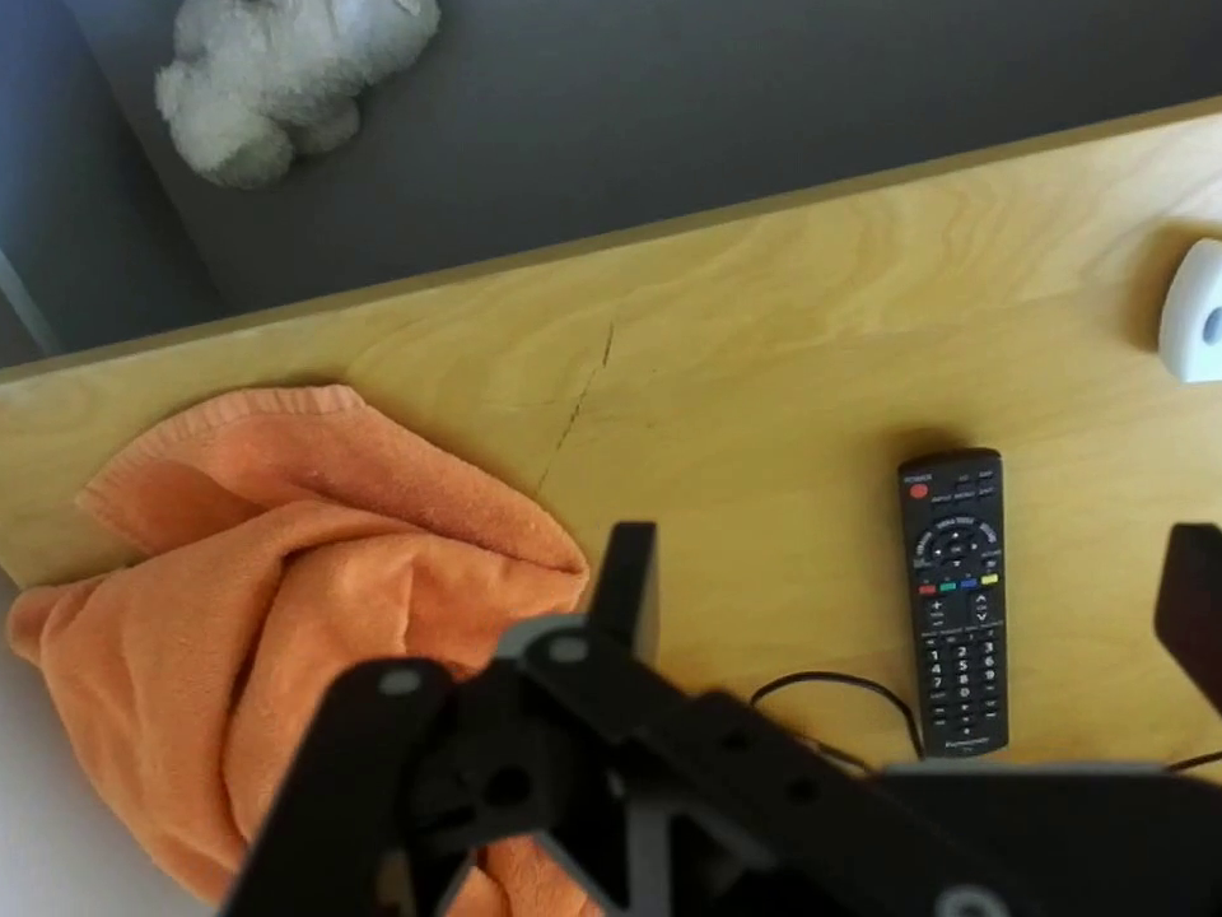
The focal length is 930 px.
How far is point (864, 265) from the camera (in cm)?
41.0
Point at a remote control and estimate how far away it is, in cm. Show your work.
Position in the image: (951, 485)
Endpoints: (912, 607), (1003, 600)
Apparent span = sqrt((1003 - 912)^2 + (607 - 600)^2) = 91 px
Real span ≈ 4.7 cm
Distance = focal length * real span / apparent span = 930 * 4.7 / 91 = 48.0 cm
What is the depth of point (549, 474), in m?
0.464
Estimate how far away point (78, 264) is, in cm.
52.1
